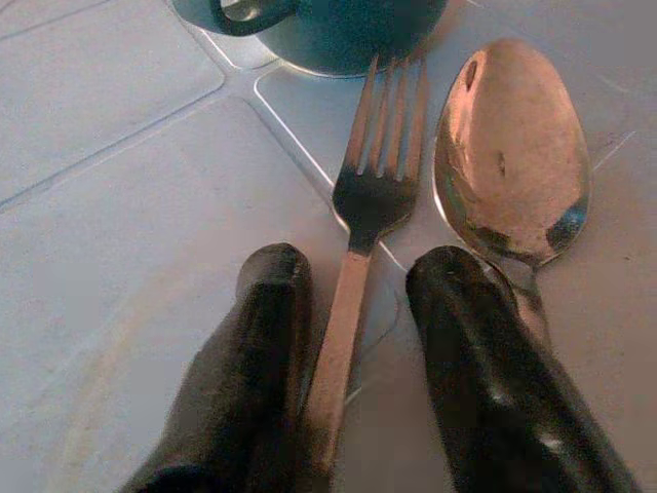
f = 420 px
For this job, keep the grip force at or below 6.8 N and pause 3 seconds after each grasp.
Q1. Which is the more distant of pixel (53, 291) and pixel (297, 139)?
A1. pixel (297, 139)

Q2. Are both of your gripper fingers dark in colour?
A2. Yes, both of my gripper fingers are dark.

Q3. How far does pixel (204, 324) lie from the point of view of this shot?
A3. 9.8 centimeters

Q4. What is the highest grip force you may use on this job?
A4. The highest grip force I may use is 6.8 N.

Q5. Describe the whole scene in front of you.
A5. A metal fork and a metal spoon lie side by side on a pale surface with a pattern of lines. Part of a teal container with a handle shows at the top edge. My two gripper fingers reach in from the bottom, with the fork's handle between them.

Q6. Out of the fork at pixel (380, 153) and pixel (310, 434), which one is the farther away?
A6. the fork at pixel (380, 153)

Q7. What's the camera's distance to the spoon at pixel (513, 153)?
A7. 10.7 centimeters

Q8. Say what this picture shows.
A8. It shows a fork and a spoon on a light surface, with a teal handled container behind them and two gripper fingers in the foreground.

